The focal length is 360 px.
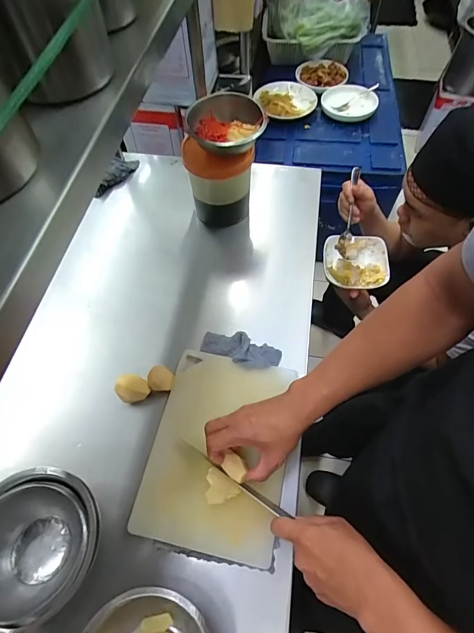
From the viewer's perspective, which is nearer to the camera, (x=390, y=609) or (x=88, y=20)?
(x=88, y=20)

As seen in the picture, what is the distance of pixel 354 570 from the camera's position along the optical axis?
0.395 meters

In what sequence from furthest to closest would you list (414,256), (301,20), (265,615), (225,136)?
(301,20) → (414,256) → (225,136) → (265,615)

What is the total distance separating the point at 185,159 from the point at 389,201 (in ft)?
3.247

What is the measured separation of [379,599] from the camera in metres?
0.368

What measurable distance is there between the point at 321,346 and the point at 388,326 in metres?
1.208

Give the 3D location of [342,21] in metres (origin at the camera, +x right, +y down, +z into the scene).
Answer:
(0.463, -1.297, 1.585)

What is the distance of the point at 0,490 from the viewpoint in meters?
0.481

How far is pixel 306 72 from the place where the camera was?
1.608 metres

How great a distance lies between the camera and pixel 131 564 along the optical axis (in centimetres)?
51.6

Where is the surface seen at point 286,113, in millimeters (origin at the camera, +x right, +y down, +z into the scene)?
(206, -840, 1492)

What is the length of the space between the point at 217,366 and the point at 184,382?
6.4 centimetres

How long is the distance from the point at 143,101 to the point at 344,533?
1369 mm

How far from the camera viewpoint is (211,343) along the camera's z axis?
2.175 feet

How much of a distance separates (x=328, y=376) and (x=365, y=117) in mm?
1433

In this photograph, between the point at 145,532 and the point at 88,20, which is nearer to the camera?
the point at 88,20

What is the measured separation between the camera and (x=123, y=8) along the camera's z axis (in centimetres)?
42.7

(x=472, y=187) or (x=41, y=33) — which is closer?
(x=41, y=33)

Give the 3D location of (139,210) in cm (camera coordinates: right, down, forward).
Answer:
(-23.5, -25.4, 86.5)

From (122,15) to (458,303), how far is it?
516 mm

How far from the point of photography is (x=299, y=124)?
1482 mm

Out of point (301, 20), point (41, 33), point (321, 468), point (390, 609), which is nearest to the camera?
point (41, 33)

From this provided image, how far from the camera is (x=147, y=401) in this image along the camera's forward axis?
2.034ft
